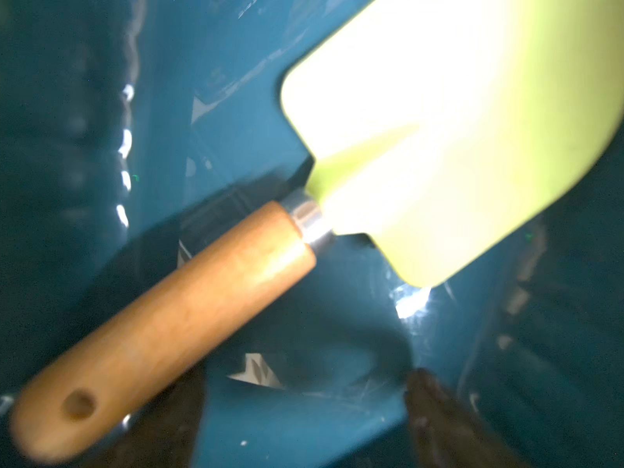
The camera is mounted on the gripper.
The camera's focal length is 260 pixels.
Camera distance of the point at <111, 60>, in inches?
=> 2.9 inches
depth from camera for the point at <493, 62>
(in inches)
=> 2.9 inches
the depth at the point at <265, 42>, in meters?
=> 0.078 meters
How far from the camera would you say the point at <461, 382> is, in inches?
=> 4.0 inches
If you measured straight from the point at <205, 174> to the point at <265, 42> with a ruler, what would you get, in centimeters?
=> 4.2 centimeters
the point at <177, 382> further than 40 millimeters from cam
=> yes
